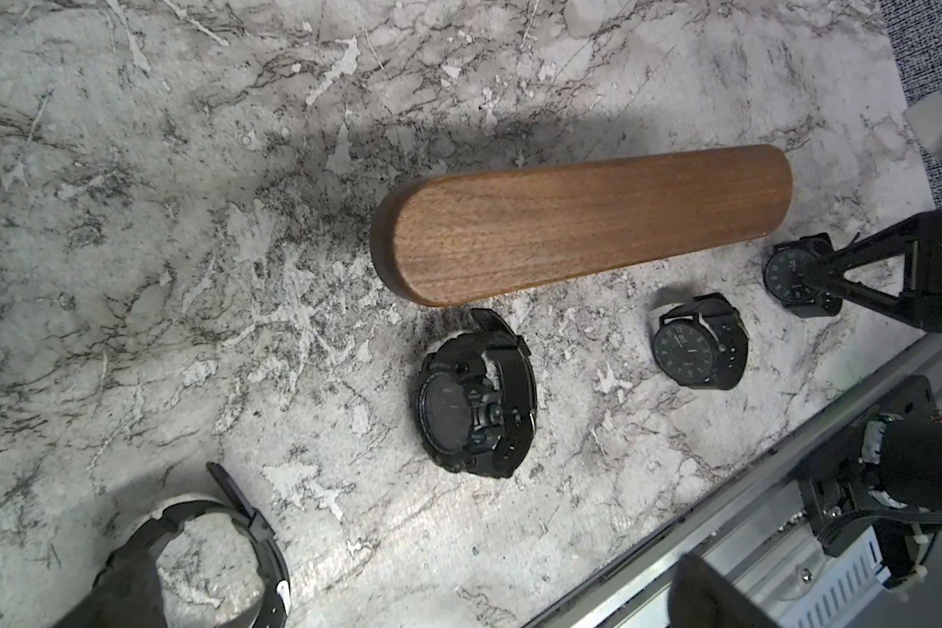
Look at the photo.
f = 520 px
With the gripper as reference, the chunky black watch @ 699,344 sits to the right.
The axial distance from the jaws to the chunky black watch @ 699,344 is 20.9 centimetres.
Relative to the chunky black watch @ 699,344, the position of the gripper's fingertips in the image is lower.
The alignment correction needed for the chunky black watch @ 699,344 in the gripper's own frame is 18.4 centimetres right and 8.6 centimetres down.
